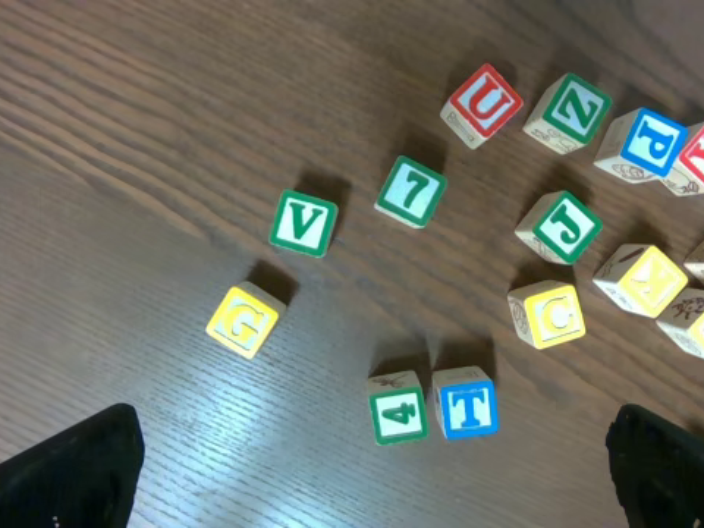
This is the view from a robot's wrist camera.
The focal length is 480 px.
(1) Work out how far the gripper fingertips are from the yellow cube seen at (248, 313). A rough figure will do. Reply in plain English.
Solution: The fingertips are 174 mm from the yellow cube seen at (248, 313).
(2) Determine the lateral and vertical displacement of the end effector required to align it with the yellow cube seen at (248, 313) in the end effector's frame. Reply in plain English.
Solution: The alignment correction needed for the yellow cube seen at (248, 313) in the tool frame is 66 mm left and 64 mm down.
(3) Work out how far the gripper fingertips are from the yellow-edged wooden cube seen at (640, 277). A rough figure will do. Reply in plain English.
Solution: The fingertips are 225 mm from the yellow-edged wooden cube seen at (640, 277).
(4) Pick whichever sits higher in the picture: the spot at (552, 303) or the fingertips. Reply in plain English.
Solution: The spot at (552, 303) is higher in the picture.
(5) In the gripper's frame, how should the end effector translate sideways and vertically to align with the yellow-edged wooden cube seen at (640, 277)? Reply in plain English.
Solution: In the end effector's frame, pointing the fingers straight at the yellow-edged wooden cube seen at (640, 277) calls for a shift of 149 mm right and 50 mm down.
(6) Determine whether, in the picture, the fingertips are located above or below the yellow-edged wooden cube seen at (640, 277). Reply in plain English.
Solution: The fingertips appear below the yellow-edged wooden cube seen at (640, 277) in the picture.
